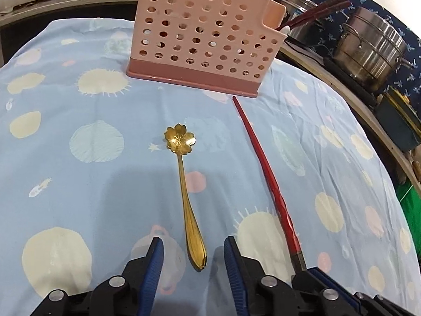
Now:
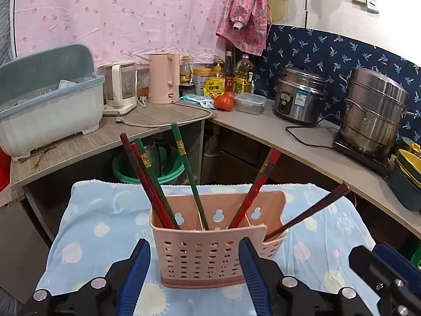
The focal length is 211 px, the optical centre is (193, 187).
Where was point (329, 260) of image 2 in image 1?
[323, 119]
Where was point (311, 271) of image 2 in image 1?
[306, 115]
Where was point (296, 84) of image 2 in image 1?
[297, 5]
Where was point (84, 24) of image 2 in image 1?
out of view
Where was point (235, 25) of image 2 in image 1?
out of view
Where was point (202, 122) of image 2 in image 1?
hidden
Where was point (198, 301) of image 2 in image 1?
[171, 91]
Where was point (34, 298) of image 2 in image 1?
on the gripper
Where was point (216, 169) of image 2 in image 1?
hidden
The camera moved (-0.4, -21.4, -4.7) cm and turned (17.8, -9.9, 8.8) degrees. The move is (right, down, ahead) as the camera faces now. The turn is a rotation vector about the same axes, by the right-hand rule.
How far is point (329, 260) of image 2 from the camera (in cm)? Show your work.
Same point in image 1: (323, 119)
Lens distortion: too large to triangulate
Depth ≈ 34.5 cm
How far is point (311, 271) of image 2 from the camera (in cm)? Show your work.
Same point in image 1: (306, 115)
Lens distortion: too large to triangulate
Depth ≈ 33.0 cm
